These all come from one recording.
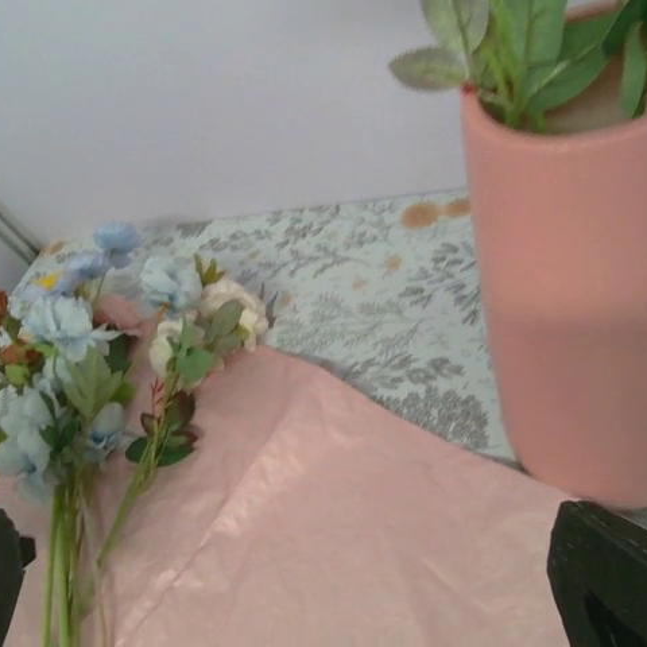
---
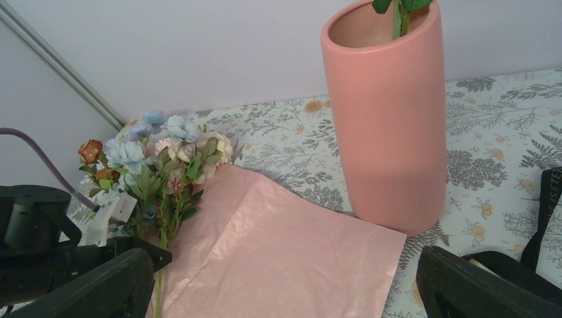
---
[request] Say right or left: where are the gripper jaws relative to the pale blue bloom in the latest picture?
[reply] right
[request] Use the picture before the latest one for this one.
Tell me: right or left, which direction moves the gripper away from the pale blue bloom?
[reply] right
